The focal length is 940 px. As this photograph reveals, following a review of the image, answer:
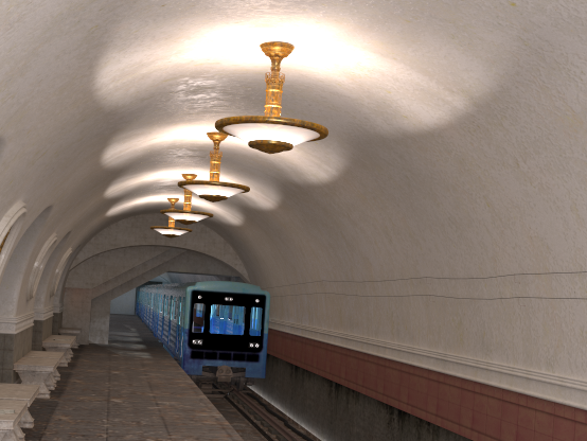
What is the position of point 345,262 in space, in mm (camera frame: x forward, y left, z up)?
(15959, -891, -714)

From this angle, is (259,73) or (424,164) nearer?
(259,73)

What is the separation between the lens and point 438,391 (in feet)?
39.0

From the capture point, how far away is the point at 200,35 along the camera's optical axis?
788 centimetres

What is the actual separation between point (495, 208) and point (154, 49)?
3693 millimetres

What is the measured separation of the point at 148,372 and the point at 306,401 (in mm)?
3456

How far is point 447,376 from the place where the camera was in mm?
11588

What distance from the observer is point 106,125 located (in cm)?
1040

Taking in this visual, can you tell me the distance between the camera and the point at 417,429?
12808mm

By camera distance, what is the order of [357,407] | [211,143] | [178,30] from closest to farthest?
[178,30] < [211,143] < [357,407]

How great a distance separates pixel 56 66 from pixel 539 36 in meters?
3.34

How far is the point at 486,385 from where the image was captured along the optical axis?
408 inches

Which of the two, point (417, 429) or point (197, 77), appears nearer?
point (197, 77)

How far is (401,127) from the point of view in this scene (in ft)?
32.1

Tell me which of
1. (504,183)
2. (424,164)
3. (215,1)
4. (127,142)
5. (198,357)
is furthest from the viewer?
(198,357)

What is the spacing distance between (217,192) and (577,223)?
6.04m

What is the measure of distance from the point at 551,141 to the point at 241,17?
2.65m

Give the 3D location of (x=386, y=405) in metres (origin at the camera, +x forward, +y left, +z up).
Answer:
(14.35, -1.43, -2.85)

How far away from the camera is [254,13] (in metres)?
7.46

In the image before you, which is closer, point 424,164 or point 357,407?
point 424,164

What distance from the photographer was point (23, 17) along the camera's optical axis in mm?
5254

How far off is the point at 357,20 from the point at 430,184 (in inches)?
133

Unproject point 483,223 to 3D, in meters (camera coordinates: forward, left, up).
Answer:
(9.78, -1.97, -0.03)
